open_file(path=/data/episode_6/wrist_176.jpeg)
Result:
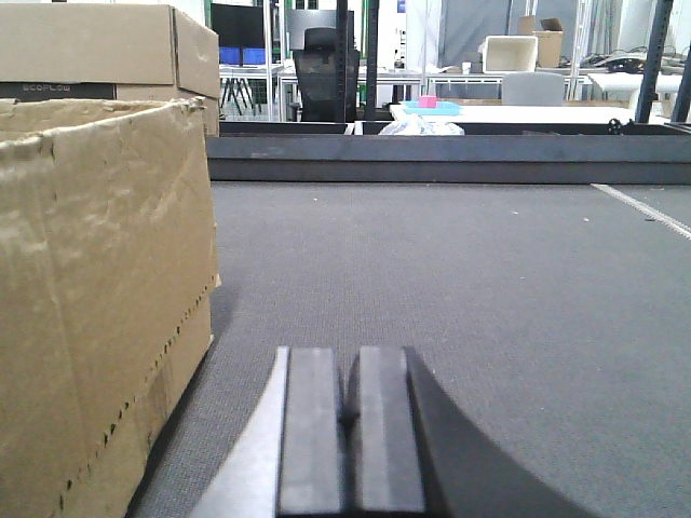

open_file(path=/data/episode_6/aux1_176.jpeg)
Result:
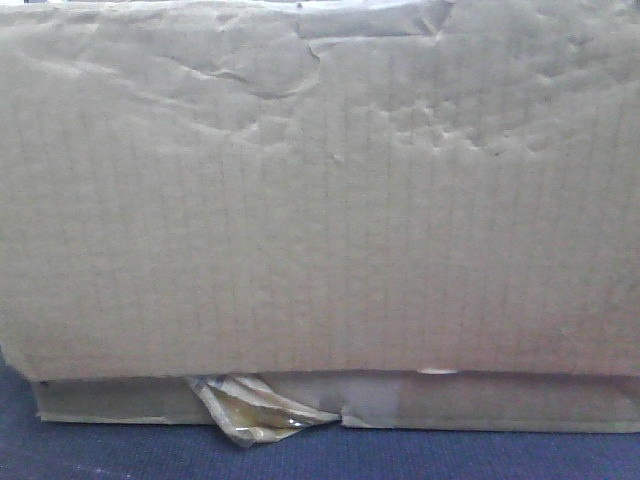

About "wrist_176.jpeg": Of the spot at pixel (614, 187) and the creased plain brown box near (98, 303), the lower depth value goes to the creased plain brown box near (98, 303).
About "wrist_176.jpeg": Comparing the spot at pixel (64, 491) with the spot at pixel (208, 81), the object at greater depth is the spot at pixel (208, 81).
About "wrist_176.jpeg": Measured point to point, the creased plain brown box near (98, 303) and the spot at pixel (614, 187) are 35.5 inches apart.
